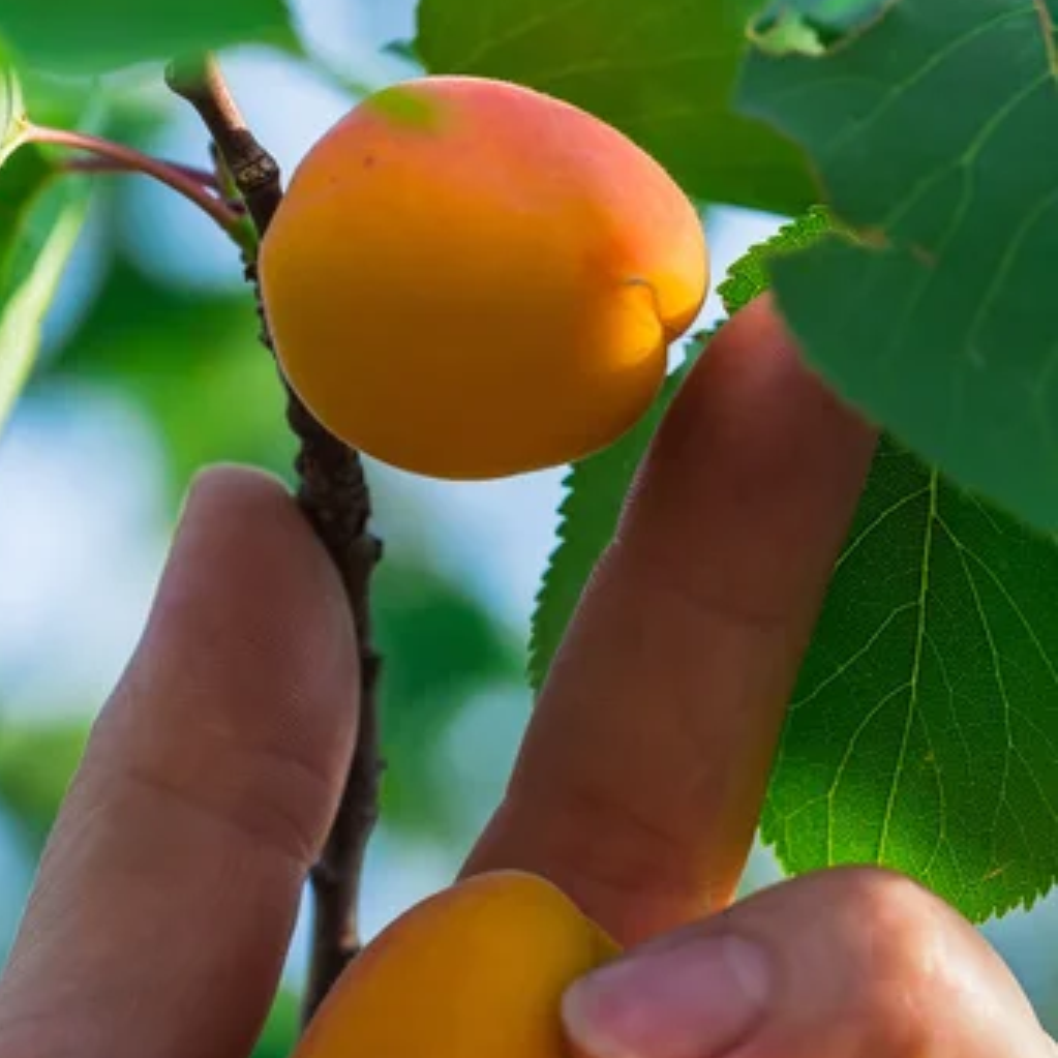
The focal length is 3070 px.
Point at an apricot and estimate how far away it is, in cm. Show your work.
Position in the image: (479, 277)
Edge pixels: (262, 277), (705, 280)
Apparent size = √((705 − 262)² + (280 − 277)²) = 443 px
Real size ≈ 4.6 cm
Distance from the camera = focal length × real size ÷ apparent size = 3070 × 4.6 ÷ 443 = 31.9 cm
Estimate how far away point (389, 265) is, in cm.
31.3
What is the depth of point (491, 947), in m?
0.329
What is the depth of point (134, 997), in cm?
38.4
